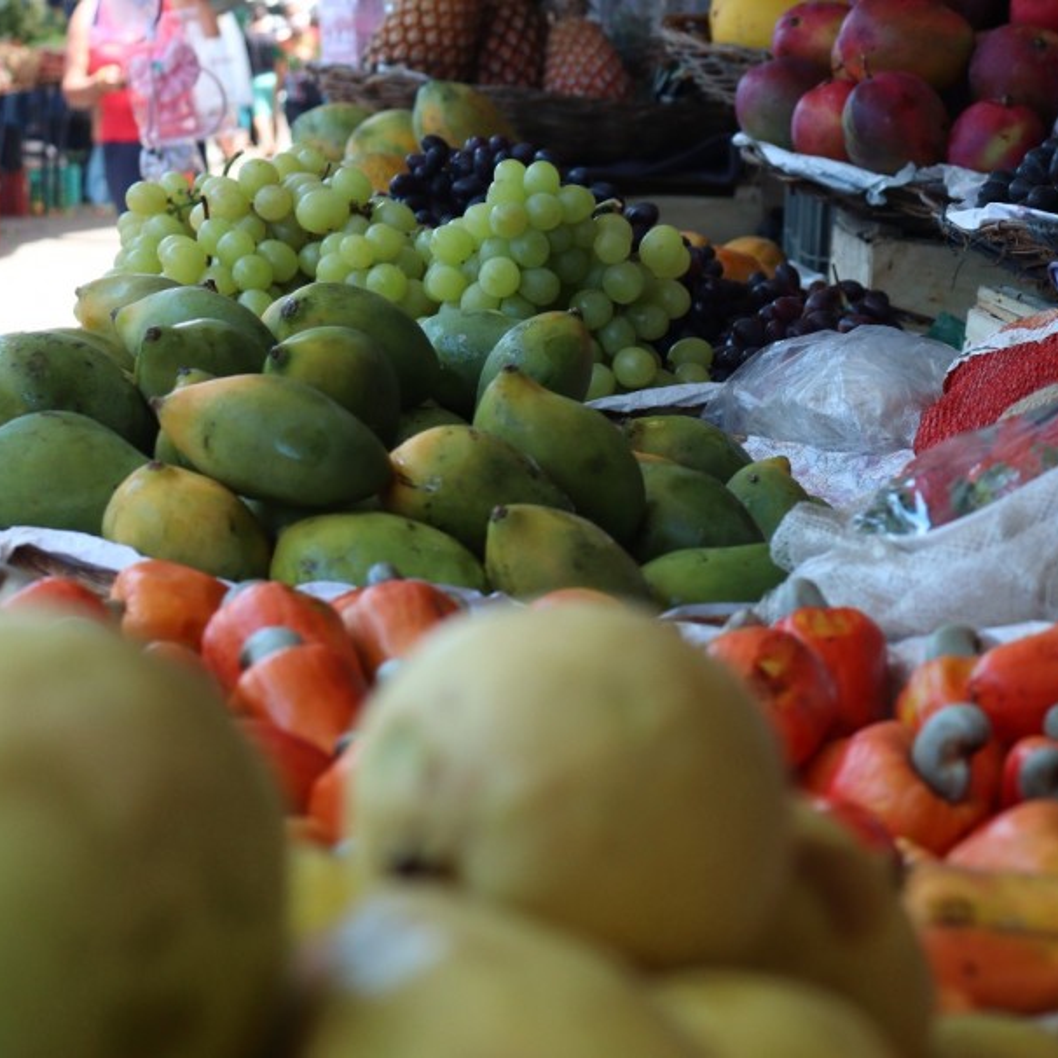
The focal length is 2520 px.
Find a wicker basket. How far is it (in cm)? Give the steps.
Location: (554, 117)
Endpoints: (320, 84), (727, 133)
Apparent size = sqrt((727 - 320)**2 + (133 - 84)**2) = 410 px
Real size ~ 34.5 cm
Depth = focal length * real size / apparent size = 2520 * 34.5 / 410 = 212.0 cm
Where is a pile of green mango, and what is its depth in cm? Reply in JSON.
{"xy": [348, 447], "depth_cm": 105.8}
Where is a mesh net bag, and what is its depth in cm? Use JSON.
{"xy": [1055, 557], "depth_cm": 98.9}
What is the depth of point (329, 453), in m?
1.053
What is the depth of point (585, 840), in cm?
54.7
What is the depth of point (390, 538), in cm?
103.6
